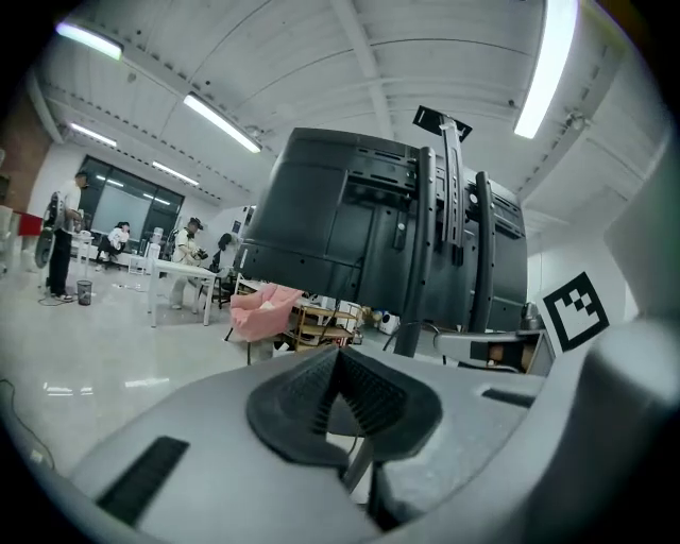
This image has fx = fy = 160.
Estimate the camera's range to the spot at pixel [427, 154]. The spot at pixel [427, 154] appears at a camera distance of 0.374m.
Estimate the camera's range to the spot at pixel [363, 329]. The spot at pixel [363, 329] appears at a camera distance of 2.803m.
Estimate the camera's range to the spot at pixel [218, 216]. The spot at pixel [218, 216] appears at a camera distance of 4.617m.
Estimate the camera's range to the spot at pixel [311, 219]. The spot at pixel [311, 219] appears at a camera distance of 0.486m.
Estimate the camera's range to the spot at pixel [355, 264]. The spot at pixel [355, 264] appears at a camera distance of 0.456m.
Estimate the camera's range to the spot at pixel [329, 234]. The spot at pixel [329, 234] appears at a camera distance of 0.475m.
